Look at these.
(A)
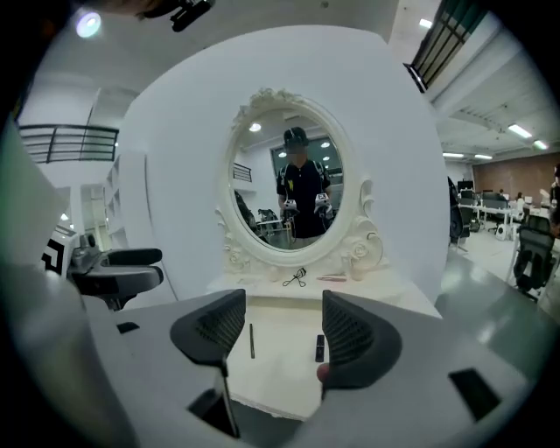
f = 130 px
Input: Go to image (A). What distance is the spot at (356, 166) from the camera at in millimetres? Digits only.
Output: 367
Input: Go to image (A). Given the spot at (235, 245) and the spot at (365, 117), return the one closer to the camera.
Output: spot at (365, 117)
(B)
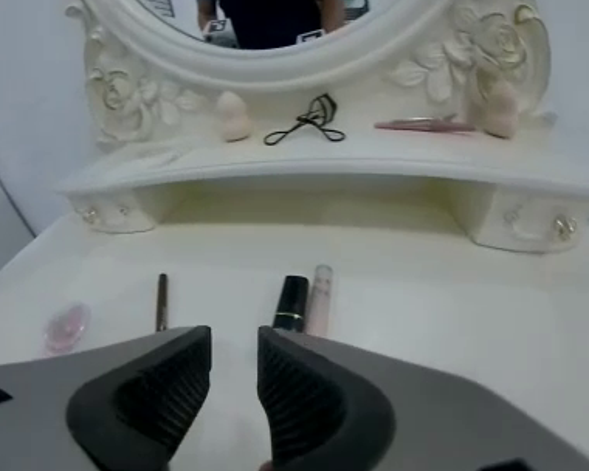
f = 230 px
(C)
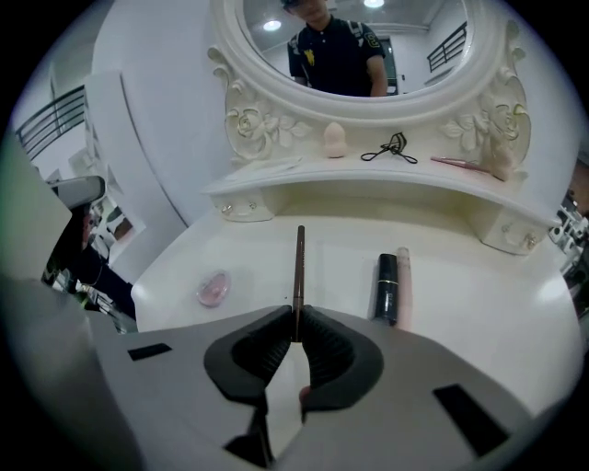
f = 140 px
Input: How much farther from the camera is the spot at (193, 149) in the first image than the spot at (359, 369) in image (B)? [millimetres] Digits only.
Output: 512
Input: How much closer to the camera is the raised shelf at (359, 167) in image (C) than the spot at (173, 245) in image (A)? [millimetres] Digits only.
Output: 683
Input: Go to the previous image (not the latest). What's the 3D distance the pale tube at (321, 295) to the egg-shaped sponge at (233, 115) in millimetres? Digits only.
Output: 215
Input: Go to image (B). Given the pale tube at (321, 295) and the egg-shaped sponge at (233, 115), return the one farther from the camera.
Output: egg-shaped sponge
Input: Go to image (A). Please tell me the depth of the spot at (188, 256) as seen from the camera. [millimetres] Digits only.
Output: 790
